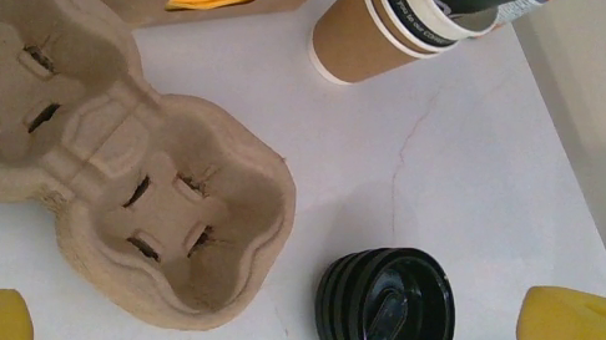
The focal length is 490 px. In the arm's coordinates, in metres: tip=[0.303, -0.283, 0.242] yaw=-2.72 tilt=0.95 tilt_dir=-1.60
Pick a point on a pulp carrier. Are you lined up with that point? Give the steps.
Pulp carrier: at (90, 146)
Where the gripper would land if it went straight down: (66, 320)
Offset right in the image ~ -0.013 m (measured parallel to the ground, though from here the point appears right of the landing spot)
Offset up in the image ~ 0.075 m
Image right, in the arm's axes = (cos(yaw), sin(yaw)) = (cos(-2.72), sin(-2.72)) = (-0.912, -0.409)
Image up, in the arm's axes = (-sin(yaw), cos(yaw)) = (0.409, -0.912)
Move = offset right * image right + offset up * image up = -0.013 * (-0.912, -0.409) + 0.075 * (0.409, -0.912) = (0.043, -0.063) m
Goal = tip + move = (0.303, -0.283) + (0.043, -0.063) = (0.346, -0.346) m
Distance to move = sqrt(0.043**2 + (-0.063)**2) = 0.076 m
Lined up (within 0.02 m)? 0.076 >= 0.02, so no
